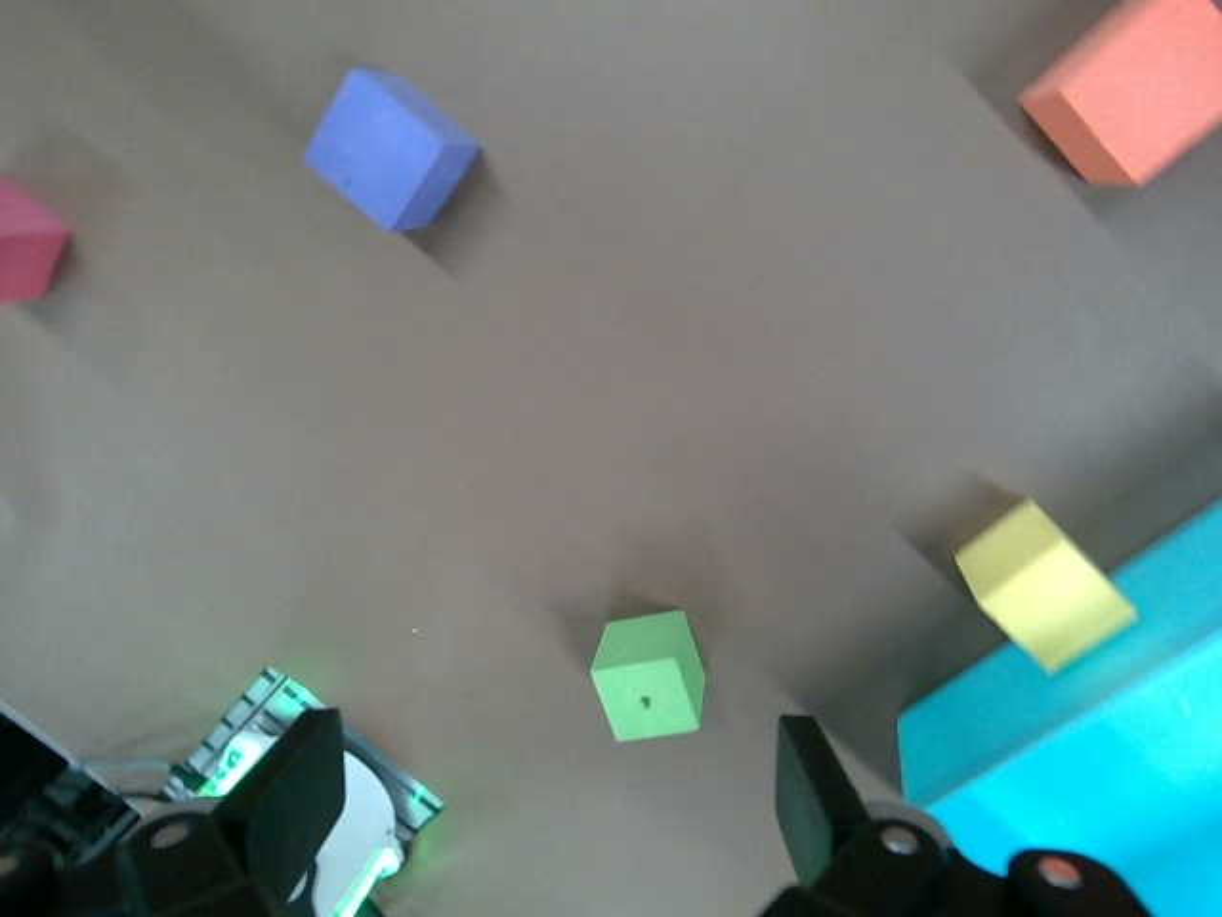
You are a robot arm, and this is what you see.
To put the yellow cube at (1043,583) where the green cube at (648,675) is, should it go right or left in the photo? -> Left
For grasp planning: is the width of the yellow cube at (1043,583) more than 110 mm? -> No
